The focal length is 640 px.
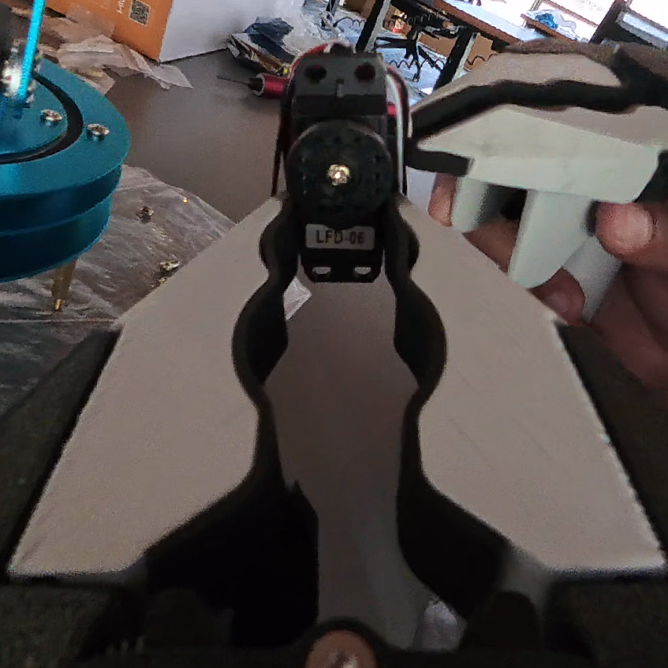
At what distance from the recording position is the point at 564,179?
156 millimetres

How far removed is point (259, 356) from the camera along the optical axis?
0.101 m

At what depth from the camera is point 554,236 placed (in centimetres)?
18.5

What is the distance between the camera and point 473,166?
0.148 m

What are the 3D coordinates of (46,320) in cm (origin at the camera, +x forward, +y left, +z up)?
(24.0, 10.6, 0.8)

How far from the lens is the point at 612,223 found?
0.589 feet

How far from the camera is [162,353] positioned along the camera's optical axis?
0.297 feet

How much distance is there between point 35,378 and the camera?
0.218 meters

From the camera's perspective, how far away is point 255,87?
1.707 ft

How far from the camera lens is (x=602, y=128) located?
155 mm
